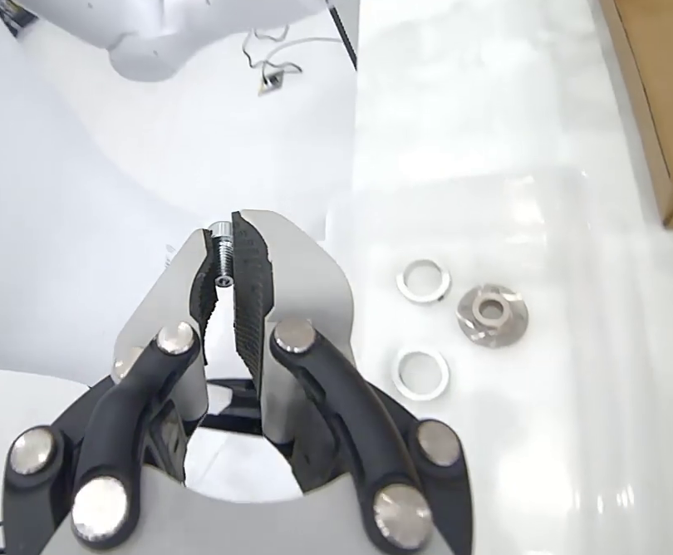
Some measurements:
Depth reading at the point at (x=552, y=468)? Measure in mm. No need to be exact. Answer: 342 millimetres
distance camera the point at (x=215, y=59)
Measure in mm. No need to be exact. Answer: 1916 millimetres
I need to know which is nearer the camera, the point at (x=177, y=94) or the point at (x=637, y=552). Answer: The point at (x=637, y=552)
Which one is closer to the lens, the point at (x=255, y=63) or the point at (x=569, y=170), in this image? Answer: The point at (x=569, y=170)
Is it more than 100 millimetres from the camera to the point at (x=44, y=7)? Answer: Yes
